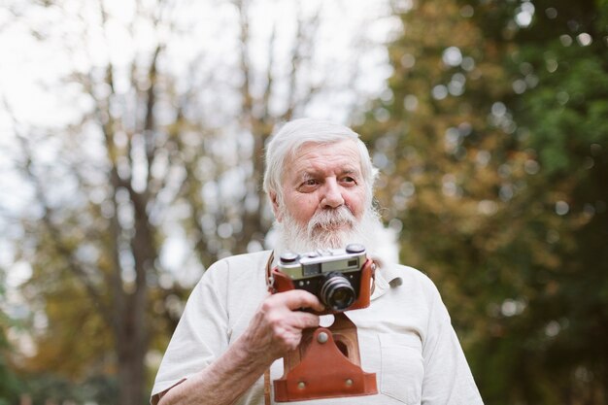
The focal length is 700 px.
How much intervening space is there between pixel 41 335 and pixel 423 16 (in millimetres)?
13451

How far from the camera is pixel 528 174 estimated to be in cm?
1147

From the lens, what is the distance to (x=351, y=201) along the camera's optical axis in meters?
2.30

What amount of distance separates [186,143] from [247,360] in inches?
446

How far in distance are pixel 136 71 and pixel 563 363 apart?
901 cm

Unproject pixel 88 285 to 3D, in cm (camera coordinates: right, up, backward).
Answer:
(-393, -151, -1269)

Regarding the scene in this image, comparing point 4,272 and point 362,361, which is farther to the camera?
point 4,272

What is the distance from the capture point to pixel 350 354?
1.97m

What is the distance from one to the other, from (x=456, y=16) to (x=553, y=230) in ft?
13.4

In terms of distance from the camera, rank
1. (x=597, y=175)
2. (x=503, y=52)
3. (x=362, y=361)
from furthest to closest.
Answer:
(x=503, y=52), (x=597, y=175), (x=362, y=361)

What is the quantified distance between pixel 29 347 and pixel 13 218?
35.1 ft

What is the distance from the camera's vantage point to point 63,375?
70.9 ft

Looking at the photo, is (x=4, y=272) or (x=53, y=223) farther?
(x=53, y=223)

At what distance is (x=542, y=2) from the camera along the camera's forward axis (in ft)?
35.7

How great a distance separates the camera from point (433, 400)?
2162 mm

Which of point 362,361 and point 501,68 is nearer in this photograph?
point 362,361

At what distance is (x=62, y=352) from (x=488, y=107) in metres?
13.7

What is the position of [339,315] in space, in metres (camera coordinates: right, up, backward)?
(0.10, -0.32, -2.00)

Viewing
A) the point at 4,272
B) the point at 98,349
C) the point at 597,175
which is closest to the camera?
the point at 4,272

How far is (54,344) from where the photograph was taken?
20.0 m

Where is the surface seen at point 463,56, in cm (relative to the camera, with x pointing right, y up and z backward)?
(297, 271, -1293)

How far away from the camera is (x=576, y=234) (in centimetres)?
1103

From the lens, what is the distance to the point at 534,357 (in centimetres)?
1255
